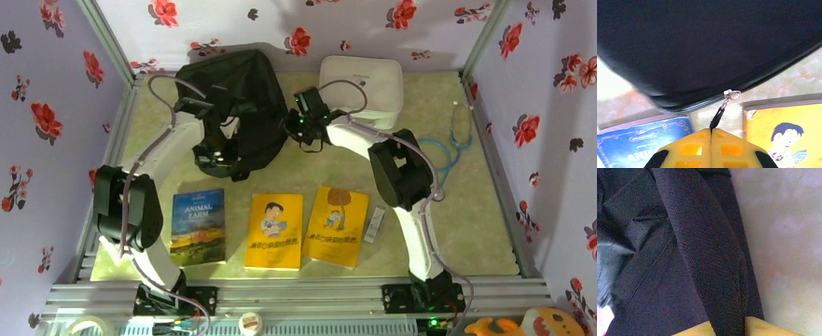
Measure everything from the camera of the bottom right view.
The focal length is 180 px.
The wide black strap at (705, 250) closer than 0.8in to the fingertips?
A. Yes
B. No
B

